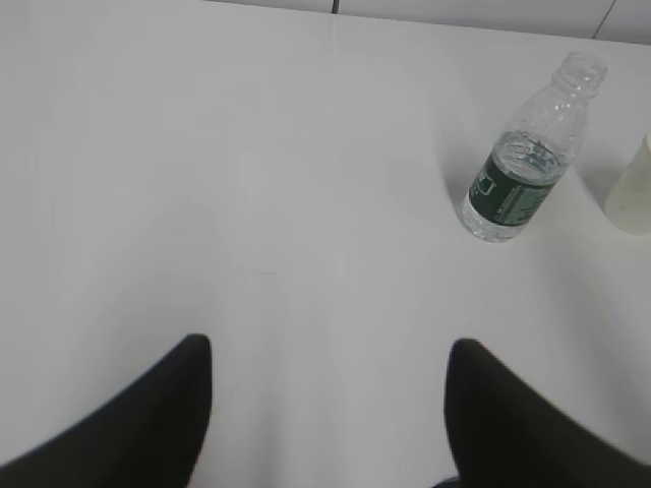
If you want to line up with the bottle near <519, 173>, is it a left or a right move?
right
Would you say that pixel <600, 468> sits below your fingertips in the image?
yes
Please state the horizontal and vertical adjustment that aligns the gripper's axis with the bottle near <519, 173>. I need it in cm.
13.9 centimeters right; 2.3 centimeters down
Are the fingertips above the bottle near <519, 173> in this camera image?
no
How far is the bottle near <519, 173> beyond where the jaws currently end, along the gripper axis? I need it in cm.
around 26.0 centimeters
